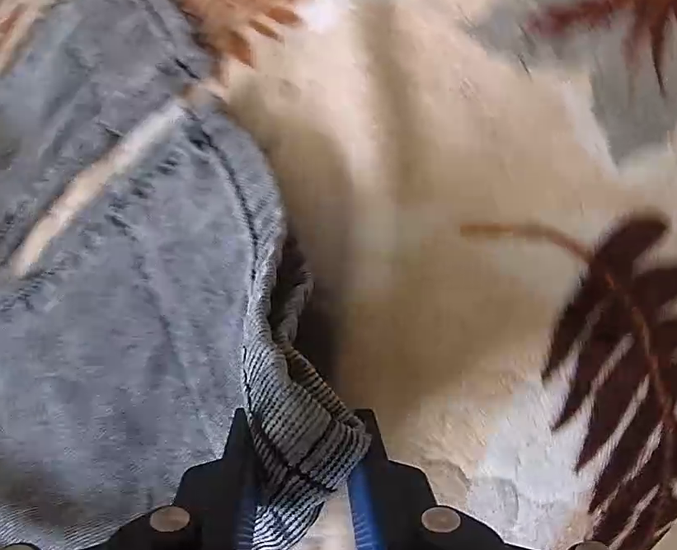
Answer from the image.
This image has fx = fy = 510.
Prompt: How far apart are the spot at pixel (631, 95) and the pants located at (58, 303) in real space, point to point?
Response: ~24.0 centimetres

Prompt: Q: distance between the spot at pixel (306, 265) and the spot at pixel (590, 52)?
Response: ~13.0 centimetres

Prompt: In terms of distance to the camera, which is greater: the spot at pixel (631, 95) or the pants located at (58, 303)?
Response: The pants located at (58, 303)

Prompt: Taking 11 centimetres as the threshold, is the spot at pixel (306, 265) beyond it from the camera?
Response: Yep

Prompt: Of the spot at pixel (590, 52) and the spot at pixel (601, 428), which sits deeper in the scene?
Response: The spot at pixel (590, 52)

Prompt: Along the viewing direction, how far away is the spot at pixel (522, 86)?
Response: ~16.1 centimetres

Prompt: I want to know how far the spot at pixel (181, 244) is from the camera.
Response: ~17.8 centimetres

